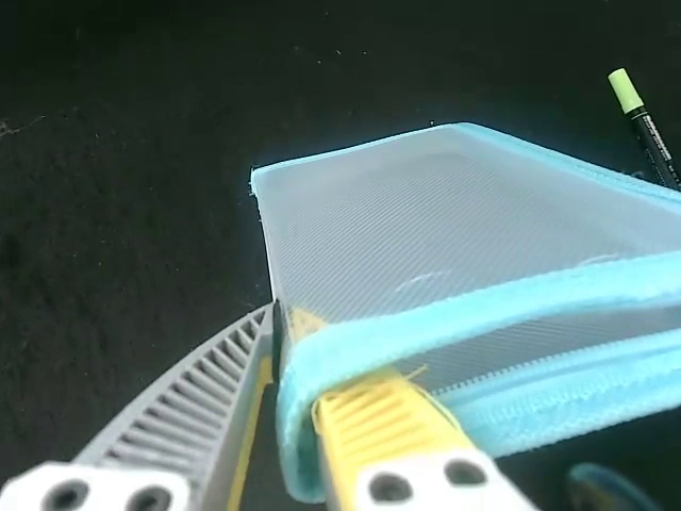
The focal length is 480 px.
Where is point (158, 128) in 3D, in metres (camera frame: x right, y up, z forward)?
(-0.110, 0.078, 0.312)

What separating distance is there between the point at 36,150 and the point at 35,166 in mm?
11

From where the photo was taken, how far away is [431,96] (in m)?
0.300

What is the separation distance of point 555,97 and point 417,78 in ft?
0.275

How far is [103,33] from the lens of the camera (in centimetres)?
32.8

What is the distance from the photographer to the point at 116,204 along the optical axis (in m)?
0.306

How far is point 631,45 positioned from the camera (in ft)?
0.965

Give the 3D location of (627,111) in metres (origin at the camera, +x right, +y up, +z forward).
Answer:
(0.178, 0.082, 0.289)

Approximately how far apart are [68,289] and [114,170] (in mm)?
79

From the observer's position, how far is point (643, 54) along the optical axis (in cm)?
29.2

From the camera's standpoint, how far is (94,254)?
0.302 m

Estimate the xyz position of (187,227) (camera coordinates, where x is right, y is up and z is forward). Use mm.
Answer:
(-87, 14, 300)

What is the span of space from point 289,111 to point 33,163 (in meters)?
0.172

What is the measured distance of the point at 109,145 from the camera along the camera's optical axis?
31.3 centimetres

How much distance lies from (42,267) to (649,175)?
371mm

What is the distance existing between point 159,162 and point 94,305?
3.80 inches

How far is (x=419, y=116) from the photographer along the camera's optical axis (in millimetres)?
300

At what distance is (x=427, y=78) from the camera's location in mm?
302
